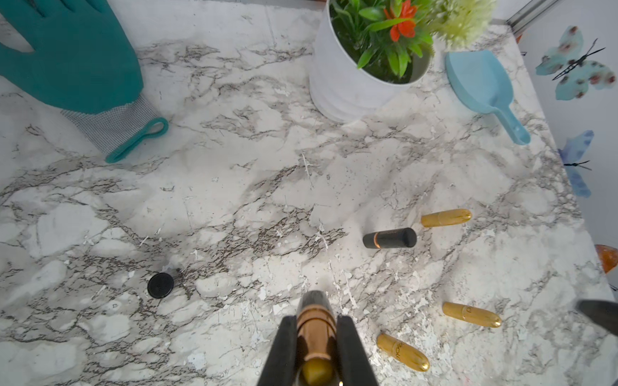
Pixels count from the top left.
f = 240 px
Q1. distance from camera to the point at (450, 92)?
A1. around 17.4 inches

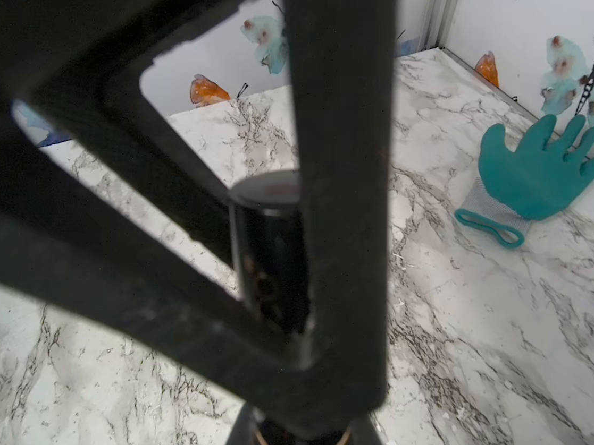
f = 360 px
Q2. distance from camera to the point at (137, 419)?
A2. around 10.7 inches

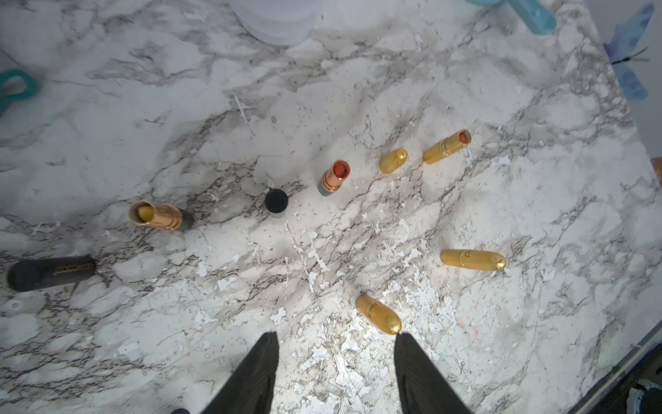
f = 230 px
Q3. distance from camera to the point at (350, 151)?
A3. around 10.4 inches

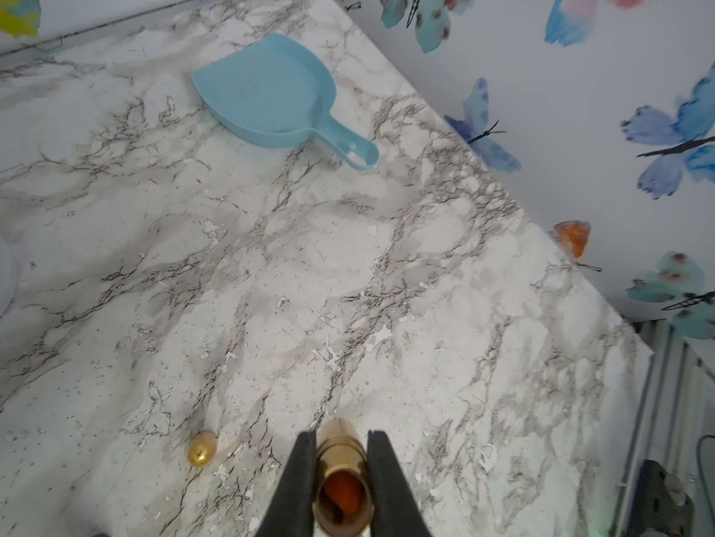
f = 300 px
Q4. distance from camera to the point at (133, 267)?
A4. around 9.2 inches

